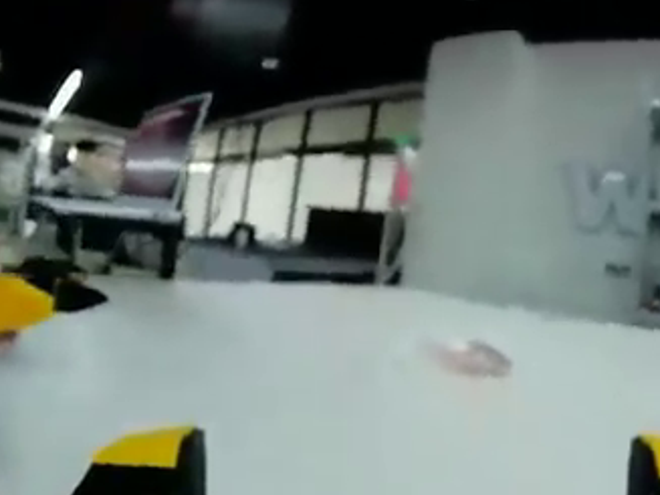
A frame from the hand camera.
Input: For this image, determine the depth of pixel column 610, row 184. Give it in feet.
Output: Approximately 7.6 feet.
Input: Report the depth value at pixel column 382, row 295. Give it in feet.
Output: Approximately 3.6 feet.
Input: How far does pixel column 562, row 267 lie from the point of view of this shot (feet)?
Output: Approximately 8.2 feet.
Input: What is the depth value of pixel column 208, row 287 (feet)?
Output: Approximately 2.8 feet.
Input: Depth check: which is nearer the camera, pixel column 206, row 134 or pixel column 463, row 221?
Output: Pixel column 463, row 221.
Input: Depth estimate for pixel column 604, row 233, please. Give it in feet.
Output: Approximately 7.7 feet.
Input: How far from pixel column 604, row 233 is pixel column 562, row 267 (feet)?
Output: Approximately 1.2 feet.
